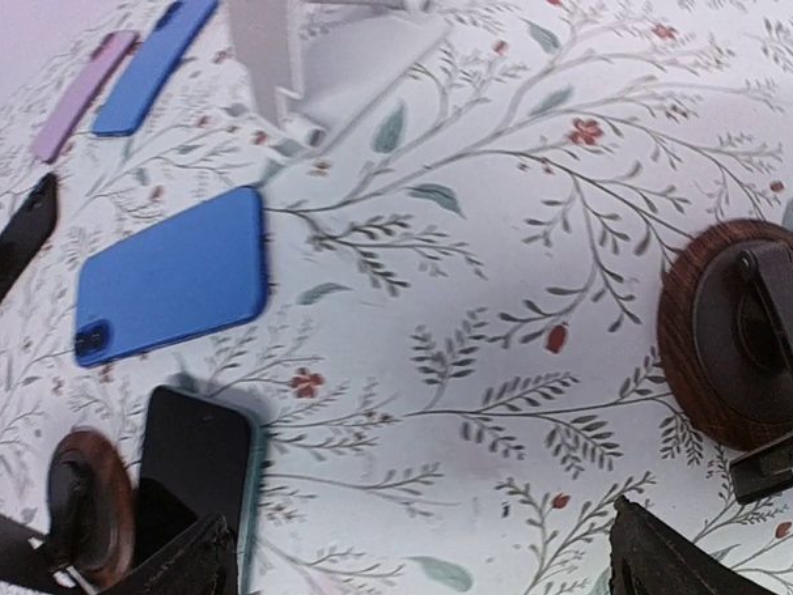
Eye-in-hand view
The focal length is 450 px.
the phone stand at 355,62 lateral position vs fingertips	34mm to the left
the phone stand at 355,62 depth along approach from the fingertips	195mm
the black phone at 200,450 left/right of gripper	left
the phone stand at 355,62 vertical alignment error from the gripper's centerline, hand camera	118mm up
